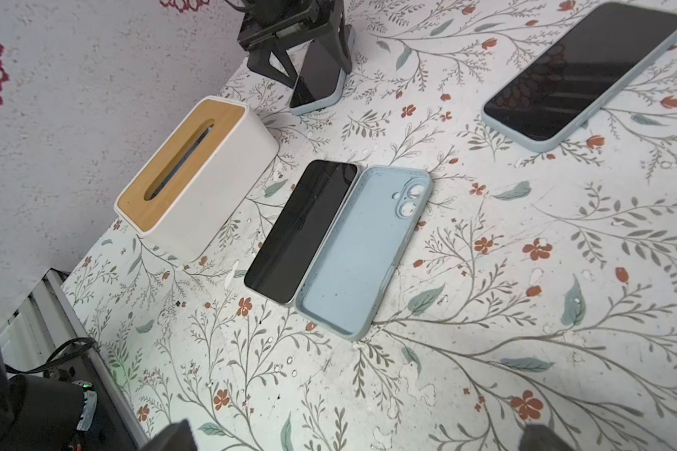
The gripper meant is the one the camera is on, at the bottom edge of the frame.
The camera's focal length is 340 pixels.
the cased phone at pixel (317, 85) L/R of the jaws = left
TCP vertical move in camera frame for the cased phone at pixel (317, 85) = up
the cased phone at pixel (317, 85) range from camera (centimetres) = 44.3
